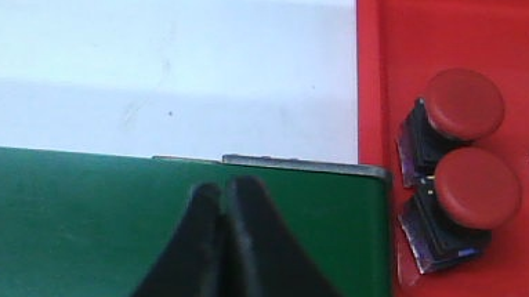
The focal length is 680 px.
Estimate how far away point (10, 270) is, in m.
0.287
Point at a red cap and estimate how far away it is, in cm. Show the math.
Position in the image: (477, 188)
Endpoints: (435, 188), (520, 188)
Apparent size = 520 - 435 = 85 px
Real size ≈ 3.6 cm
Distance from the camera = focal length × real size / apparent size = 680 × 3.6 / 85 = 28.8 cm
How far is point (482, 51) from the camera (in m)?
0.429
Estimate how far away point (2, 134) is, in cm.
39.3
